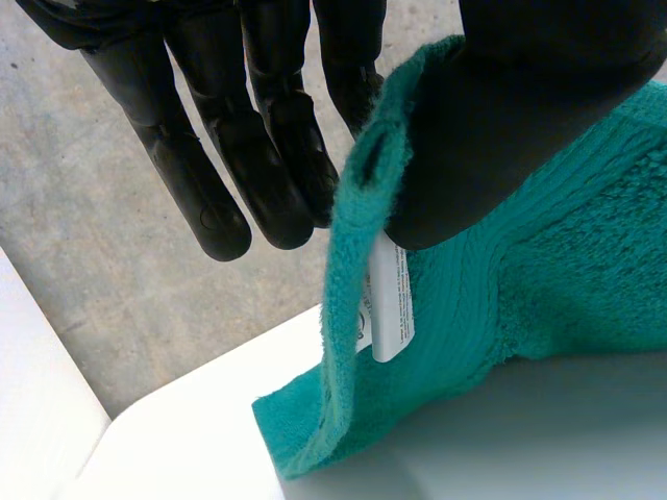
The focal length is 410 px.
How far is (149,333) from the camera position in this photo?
57.8 cm

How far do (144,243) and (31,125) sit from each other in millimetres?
186

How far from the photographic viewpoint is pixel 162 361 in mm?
588

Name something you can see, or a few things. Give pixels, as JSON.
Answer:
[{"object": "white care label", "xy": [391, 297]}]

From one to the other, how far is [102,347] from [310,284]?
30.4cm

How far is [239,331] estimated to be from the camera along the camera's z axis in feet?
1.961

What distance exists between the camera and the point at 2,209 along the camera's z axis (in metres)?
0.499

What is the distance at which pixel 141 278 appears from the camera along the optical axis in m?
0.560

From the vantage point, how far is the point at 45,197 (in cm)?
50.6

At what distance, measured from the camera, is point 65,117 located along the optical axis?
0.487 metres

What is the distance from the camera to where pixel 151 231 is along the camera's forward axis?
21.54 inches

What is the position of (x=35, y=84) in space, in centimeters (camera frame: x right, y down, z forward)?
(-34.7, -19.6, 47.1)

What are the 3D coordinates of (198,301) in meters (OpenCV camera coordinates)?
(-0.193, 0.068, 0.581)

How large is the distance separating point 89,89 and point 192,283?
27.2cm

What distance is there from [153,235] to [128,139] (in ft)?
0.418
